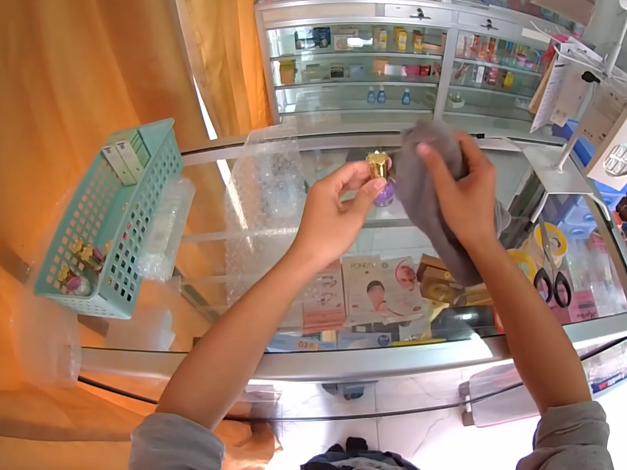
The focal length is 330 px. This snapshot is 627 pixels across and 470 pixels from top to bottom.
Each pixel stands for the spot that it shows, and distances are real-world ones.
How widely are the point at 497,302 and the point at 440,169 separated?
0.146 metres

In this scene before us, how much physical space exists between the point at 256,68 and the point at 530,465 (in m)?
1.749

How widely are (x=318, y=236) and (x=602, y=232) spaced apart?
47.2cm

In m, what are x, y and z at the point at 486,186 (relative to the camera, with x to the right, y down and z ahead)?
(0.164, -0.051, 0.277)

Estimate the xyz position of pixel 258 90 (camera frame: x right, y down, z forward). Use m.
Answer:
(-0.303, -0.790, 1.615)

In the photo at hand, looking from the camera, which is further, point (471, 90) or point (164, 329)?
point (471, 90)

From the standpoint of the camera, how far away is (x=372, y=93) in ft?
5.547

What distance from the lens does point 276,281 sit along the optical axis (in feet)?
0.954

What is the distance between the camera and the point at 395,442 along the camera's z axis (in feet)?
3.511

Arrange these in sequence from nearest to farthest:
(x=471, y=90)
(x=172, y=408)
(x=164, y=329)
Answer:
(x=172, y=408), (x=164, y=329), (x=471, y=90)

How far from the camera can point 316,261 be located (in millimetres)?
297

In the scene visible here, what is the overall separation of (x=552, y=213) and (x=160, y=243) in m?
0.715

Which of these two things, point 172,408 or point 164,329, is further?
point 164,329

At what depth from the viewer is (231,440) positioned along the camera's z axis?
88.8 cm

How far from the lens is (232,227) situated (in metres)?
0.410

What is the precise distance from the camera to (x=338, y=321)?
53.1cm

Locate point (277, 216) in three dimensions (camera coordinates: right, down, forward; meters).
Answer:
(-0.047, -0.024, 0.415)

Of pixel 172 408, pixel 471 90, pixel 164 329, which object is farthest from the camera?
pixel 471 90

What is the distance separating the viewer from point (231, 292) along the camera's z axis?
360 millimetres

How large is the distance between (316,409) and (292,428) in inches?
5.54

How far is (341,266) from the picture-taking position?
22.65 inches

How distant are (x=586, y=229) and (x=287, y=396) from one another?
1.199 m
